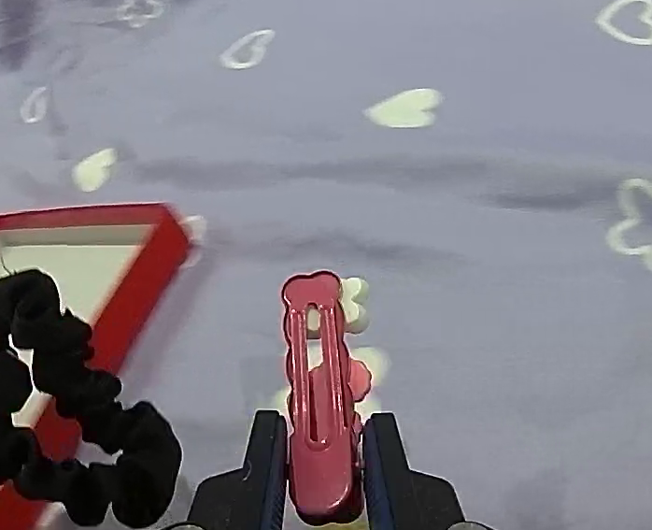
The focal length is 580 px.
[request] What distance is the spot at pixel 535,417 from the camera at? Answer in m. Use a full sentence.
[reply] Relative to the camera, the spot at pixel 535,417 sits at a depth of 0.175 m.
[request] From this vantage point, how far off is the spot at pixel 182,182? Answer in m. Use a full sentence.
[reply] The z-distance from the camera to the spot at pixel 182,182 is 0.333 m.
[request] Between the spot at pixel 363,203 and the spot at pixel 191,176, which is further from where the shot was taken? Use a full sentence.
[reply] Of the spot at pixel 191,176 and the spot at pixel 363,203, the one farther from the camera is the spot at pixel 191,176.
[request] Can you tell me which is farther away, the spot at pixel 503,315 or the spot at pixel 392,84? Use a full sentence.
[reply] Between the spot at pixel 503,315 and the spot at pixel 392,84, the one lying at greater depth is the spot at pixel 392,84.
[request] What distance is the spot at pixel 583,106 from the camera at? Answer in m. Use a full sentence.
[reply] From the lens, the spot at pixel 583,106 is about 0.245 m away.
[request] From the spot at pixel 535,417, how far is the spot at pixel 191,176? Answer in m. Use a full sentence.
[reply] The spot at pixel 535,417 and the spot at pixel 191,176 sit about 0.239 m from each other.
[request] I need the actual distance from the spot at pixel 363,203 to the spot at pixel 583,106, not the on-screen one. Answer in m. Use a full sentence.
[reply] The distance from the spot at pixel 363,203 to the spot at pixel 583,106 is 0.115 m.
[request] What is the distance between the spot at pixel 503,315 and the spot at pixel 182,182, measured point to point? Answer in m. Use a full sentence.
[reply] The distance of the spot at pixel 503,315 from the spot at pixel 182,182 is about 0.210 m.
